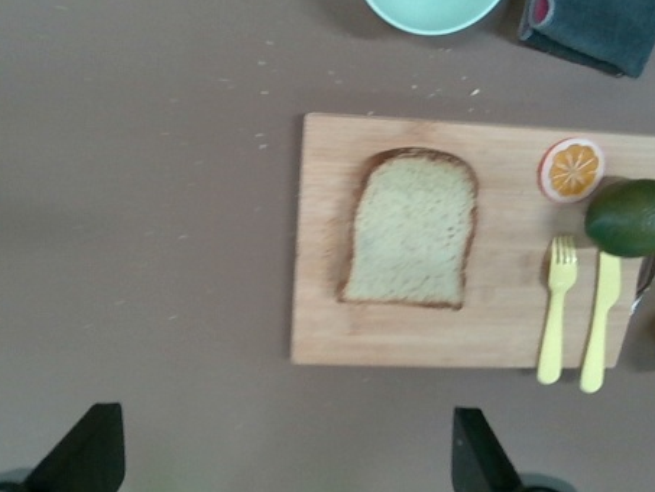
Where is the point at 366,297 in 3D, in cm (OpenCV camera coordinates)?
(3.5, 4.6, 50.9)

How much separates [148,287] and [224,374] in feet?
0.379

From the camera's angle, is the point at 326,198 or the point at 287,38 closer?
the point at 287,38

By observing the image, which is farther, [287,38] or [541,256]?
[541,256]

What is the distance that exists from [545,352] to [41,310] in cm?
47.8

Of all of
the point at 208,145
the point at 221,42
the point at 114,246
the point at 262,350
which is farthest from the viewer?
the point at 262,350

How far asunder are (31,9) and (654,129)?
52.5 centimetres

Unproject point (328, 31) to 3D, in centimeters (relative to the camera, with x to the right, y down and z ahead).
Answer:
(0.1, -17.1, 43.6)

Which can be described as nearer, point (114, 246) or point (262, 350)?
point (114, 246)

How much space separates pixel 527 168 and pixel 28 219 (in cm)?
43.2

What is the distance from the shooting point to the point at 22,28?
0.419 metres

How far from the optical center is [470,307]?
1.738ft

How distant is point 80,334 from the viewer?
52.7cm

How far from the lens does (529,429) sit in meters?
0.606

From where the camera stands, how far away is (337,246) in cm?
49.7

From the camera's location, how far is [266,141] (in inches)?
18.40

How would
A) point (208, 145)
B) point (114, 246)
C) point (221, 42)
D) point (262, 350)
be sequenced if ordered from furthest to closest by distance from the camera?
point (262, 350) → point (114, 246) → point (208, 145) → point (221, 42)

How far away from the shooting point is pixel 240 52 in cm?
43.7

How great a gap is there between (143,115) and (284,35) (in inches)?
5.16

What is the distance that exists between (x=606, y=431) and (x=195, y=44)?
575mm

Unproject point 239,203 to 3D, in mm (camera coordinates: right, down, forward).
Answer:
(-77, -38, 487)

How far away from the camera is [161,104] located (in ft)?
1.474

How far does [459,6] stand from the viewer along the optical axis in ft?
1.309
